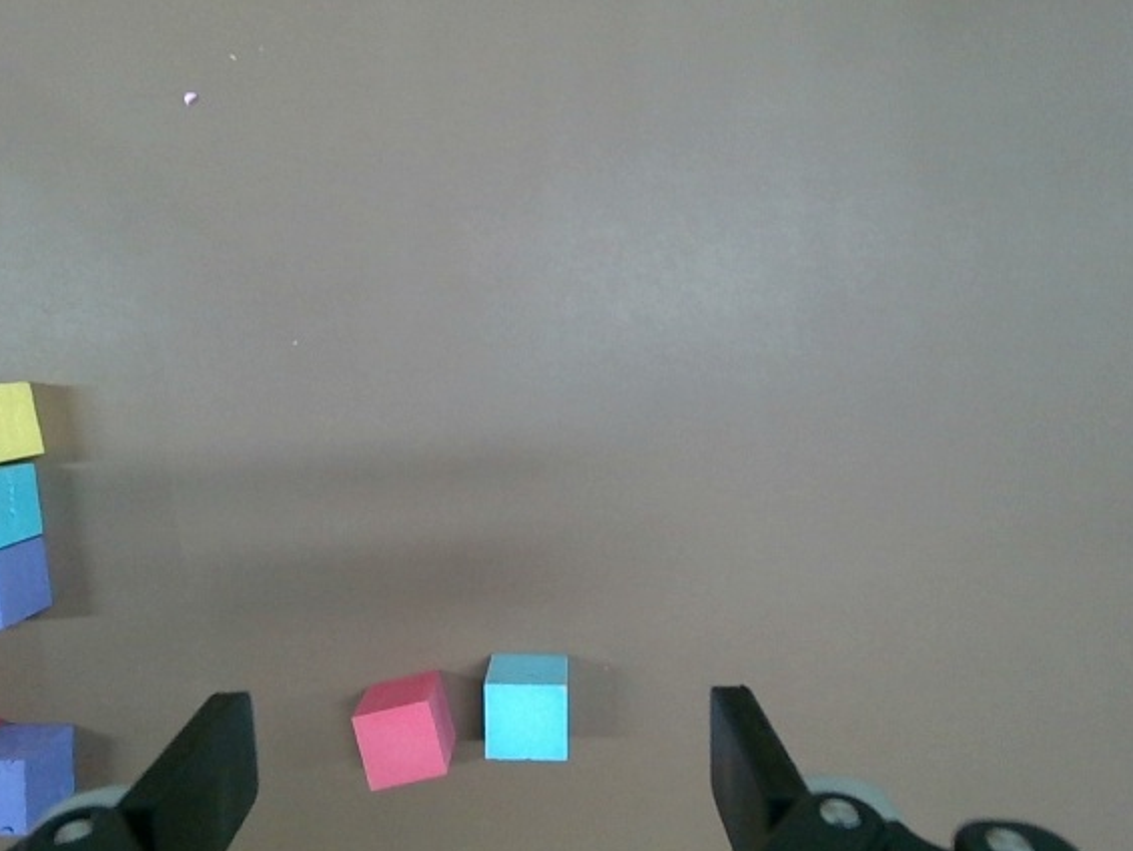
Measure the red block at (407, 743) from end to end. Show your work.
Physical size: about 7.5 cm
Edge pixels: (392, 682), (417, 781)
Size in pixels = sqrt((417 - 392)^2 + (781 - 682)^2) = 102 px
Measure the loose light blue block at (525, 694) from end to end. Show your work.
Physical size: about 7.8 cm
Edge pixels: (525, 655), (525, 761)
Size in pixels = 761 - 655 = 106 px
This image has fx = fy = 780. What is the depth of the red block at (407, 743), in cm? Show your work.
Distance = focal length * physical size / size in pixels = 780 * 7.5 / 102 = 57.4 cm
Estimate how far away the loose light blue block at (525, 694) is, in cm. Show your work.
Distance = focal length * physical size / size in pixels = 780 * 7.8 / 106 = 57.4 cm
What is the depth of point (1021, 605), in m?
0.607
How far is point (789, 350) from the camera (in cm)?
59.5
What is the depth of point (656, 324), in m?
0.597
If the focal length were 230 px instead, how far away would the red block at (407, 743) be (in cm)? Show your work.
Distance = focal length * physical size / size in pixels = 230 * 7.5 / 102 = 16.9 cm
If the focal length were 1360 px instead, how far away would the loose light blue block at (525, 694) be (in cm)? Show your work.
Distance = focal length * physical size / size in pixels = 1360 * 7.8 / 106 = 100.1 cm
